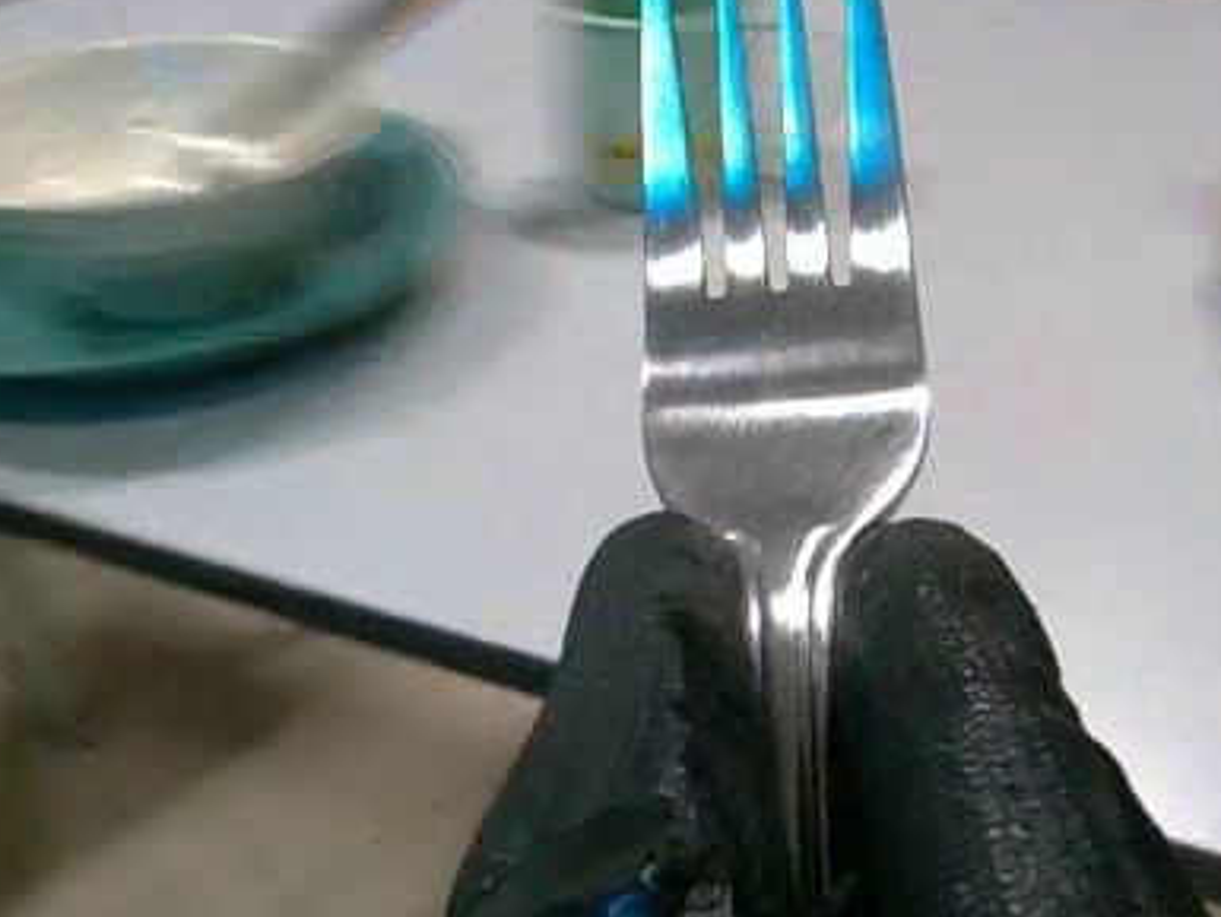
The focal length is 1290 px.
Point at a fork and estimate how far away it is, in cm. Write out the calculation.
Pixel: (788, 401)
Endpoints: (641, 392), (923, 375)
Size in pixels = sqrt((923 - 641)**2 + (392 - 375)**2) = 283 px
Real size ~ 2.6 cm
Depth = focal length * real size / size in pixels = 1290 * 2.6 / 283 = 11.9 cm
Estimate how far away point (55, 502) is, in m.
0.369
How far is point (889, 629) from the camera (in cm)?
7.6
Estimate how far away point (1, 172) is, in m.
0.438
